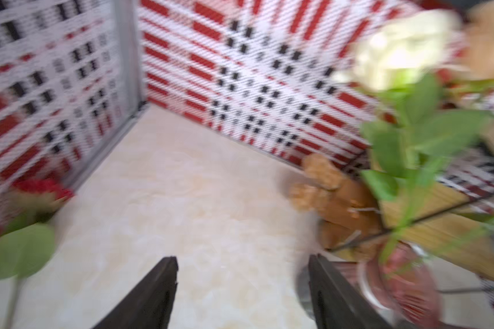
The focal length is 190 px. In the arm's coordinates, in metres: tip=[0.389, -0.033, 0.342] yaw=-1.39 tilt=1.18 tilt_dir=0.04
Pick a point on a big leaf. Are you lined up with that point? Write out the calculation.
Big leaf: at (450, 131)
Going straight down, the gripper lands at: (179, 310)
Gap right in the image ~ 0.156 m
Gap up in the image ~ 0.091 m
Image right, in the arm's axes = (cos(yaw), sin(yaw)) = (cos(-1.39), sin(-1.39)) = (0.180, -0.984)
Image up, in the arm's axes = (-sin(yaw), cos(yaw)) = (0.984, 0.180)
Move = gap right * image right + gap up * image up = 0.156 * (0.180, -0.984) + 0.091 * (0.984, 0.180) = (0.118, -0.137) m
New position = tip + move = (0.389, -0.033) + (0.118, -0.137) = (0.507, -0.170) m
Distance to move = sqrt(0.118**2 + (-0.137)**2) = 0.181 m
Lined up (within 0.02 m)? 0.181 >= 0.02, so no
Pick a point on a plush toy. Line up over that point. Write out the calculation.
Plush toy: at (344, 203)
Going straight down, the gripper lands at: (179, 310)
Gap right in the image ~ 0.334 m
Gap up in the image ~ 0.193 m
Image right, in the arm's axes = (cos(yaw), sin(yaw)) = (cos(-1.39), sin(-1.39)) = (0.180, -0.984)
Image up, in the arm's axes = (-sin(yaw), cos(yaw)) = (0.984, 0.180)
Move = gap right * image right + gap up * image up = 0.334 * (0.180, -0.984) + 0.193 * (0.984, 0.180) = (0.250, -0.294) m
New position = tip + move = (0.389, -0.033) + (0.250, -0.294) = (0.639, -0.327) m
Distance to move = sqrt(0.250**2 + (-0.294)**2) = 0.386 m
Already lined up (within 0.02 m)? 0.386 >= 0.02, so no
